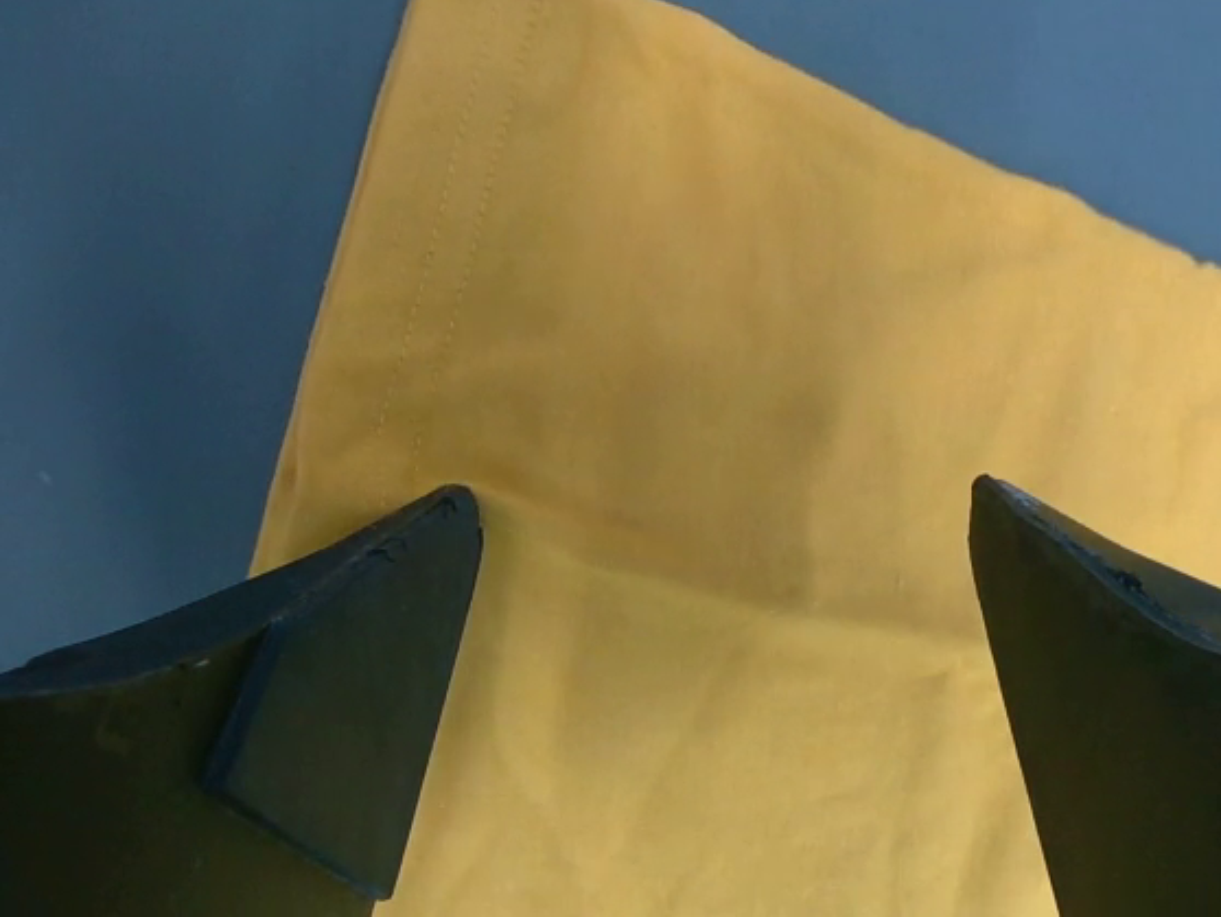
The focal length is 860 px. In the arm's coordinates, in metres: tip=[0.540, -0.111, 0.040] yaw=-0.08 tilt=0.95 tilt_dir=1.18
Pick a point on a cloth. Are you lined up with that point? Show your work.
Cloth: at (716, 324)
Going straight down, the gripper lands at: (682, 493)
Error right in the picture ≈ 0.007 m
Error up in the picture ≈ 0.033 m
Picture right, in the arm's axes = (cos(yaw), sin(yaw)) = (cos(-0.08), sin(-0.08)) = (0.997, -0.080)
Picture up, in the arm's axes = (-sin(yaw), cos(yaw)) = (0.080, 0.997)
Move = error right × picture right + error up × picture up = 0.007 × (0.997, -0.080) + 0.033 × (0.080, 0.997) = (0.010, 0.032) m
Goal = tip + move = (0.540, -0.111) + (0.010, 0.032) = (0.550, -0.079) m
Distance to move = √(0.010² + 0.032²) = 0.034 m
Lined up (within 0.02 m)? 0.034 ≥ 0.02, so no
